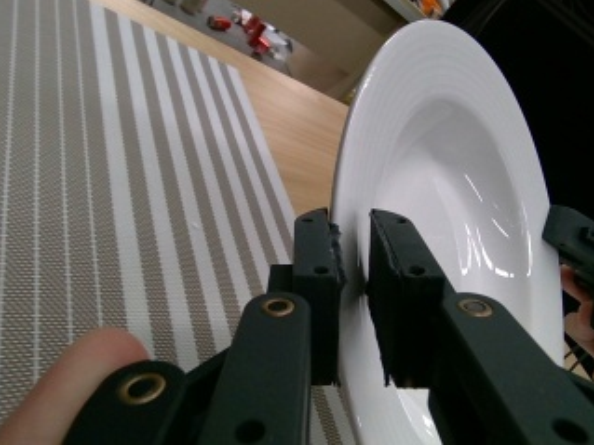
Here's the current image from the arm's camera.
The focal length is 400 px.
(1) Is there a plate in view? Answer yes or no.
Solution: Yes.
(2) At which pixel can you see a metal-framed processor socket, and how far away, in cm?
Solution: No metal-framed processor socket in this image.
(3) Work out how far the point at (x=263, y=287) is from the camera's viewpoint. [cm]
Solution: 26.9 centimeters.
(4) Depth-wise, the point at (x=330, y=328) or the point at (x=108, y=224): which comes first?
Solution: The point at (x=330, y=328).
